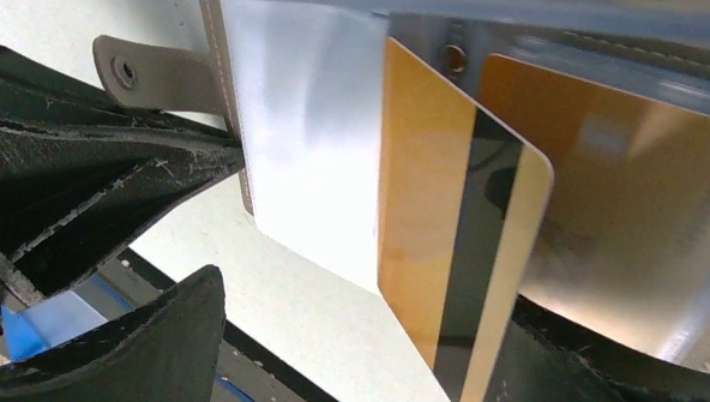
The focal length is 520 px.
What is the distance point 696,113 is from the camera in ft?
0.322

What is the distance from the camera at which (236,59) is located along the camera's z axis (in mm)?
145

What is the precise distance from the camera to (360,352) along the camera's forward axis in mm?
226

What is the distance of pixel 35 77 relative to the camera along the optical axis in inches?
5.45

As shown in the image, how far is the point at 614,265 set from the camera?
0.125 meters

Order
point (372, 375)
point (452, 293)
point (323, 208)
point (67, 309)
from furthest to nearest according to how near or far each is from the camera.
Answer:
1. point (67, 309)
2. point (372, 375)
3. point (323, 208)
4. point (452, 293)

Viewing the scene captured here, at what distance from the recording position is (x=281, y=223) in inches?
7.09

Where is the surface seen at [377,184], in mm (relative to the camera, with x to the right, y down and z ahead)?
(6, -5, 144)

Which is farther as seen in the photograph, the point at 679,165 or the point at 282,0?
the point at 282,0

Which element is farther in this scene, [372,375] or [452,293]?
[372,375]

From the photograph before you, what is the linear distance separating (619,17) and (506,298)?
0.187 ft

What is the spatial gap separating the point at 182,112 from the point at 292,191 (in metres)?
0.054

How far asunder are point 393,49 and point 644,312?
0.291ft

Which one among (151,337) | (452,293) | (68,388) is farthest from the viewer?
(452,293)

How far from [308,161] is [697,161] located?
9.6 centimetres

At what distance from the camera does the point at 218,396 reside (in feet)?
1.213

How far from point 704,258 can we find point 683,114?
1.36 inches

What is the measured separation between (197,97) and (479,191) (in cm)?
11.3

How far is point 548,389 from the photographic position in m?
0.081

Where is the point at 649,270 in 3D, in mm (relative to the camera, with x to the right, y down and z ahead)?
(68, 16, 121)

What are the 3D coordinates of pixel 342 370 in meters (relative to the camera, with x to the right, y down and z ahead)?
(-0.006, 0.081, 0.246)

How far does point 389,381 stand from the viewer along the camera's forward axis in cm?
22.6
